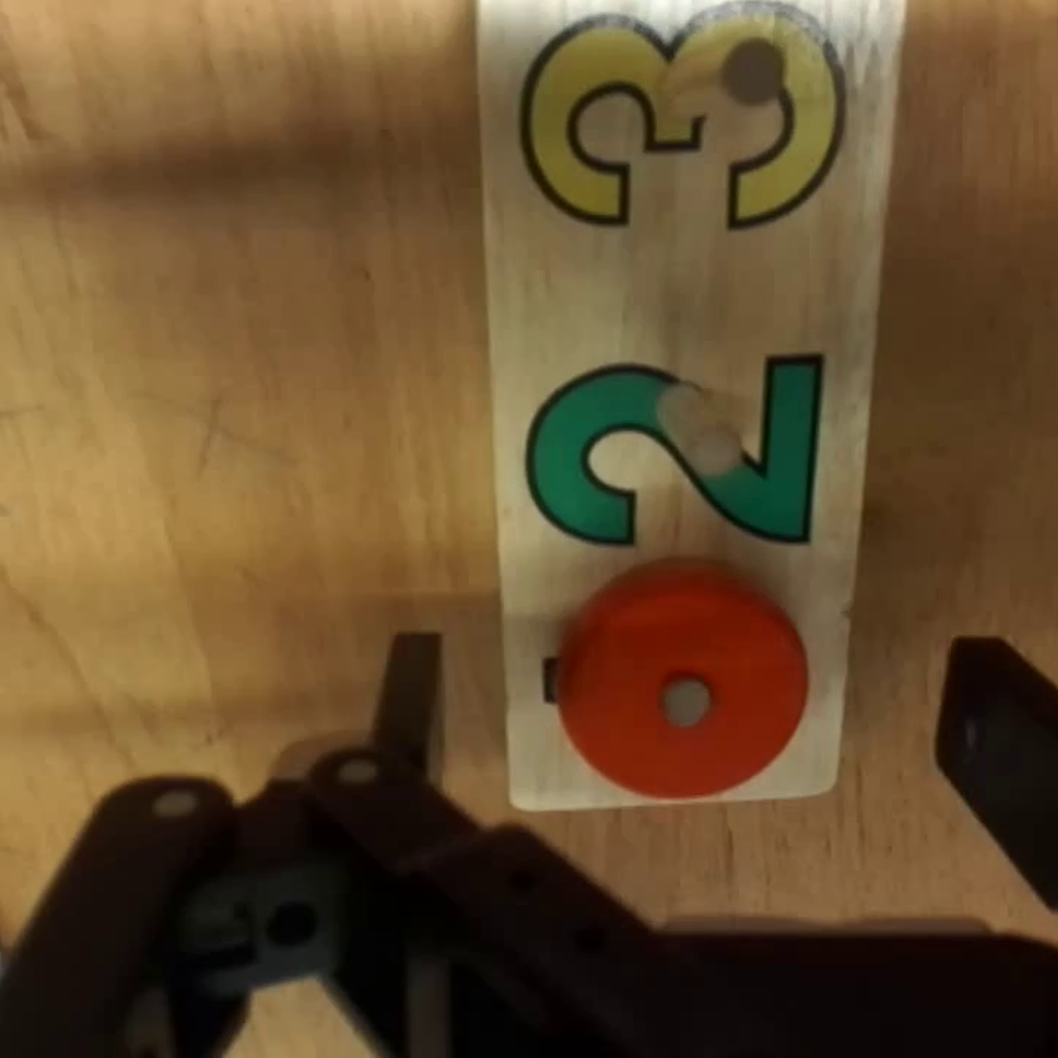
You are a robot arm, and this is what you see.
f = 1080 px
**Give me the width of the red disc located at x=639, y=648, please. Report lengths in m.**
Approximately 0.037 meters.

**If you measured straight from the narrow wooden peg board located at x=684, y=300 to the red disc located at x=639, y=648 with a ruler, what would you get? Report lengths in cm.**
Approximately 5.1 centimeters.

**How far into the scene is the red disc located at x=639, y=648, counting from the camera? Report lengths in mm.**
159 millimeters from the camera.

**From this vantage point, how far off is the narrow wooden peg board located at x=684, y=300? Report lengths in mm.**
The depth is 156 millimeters.

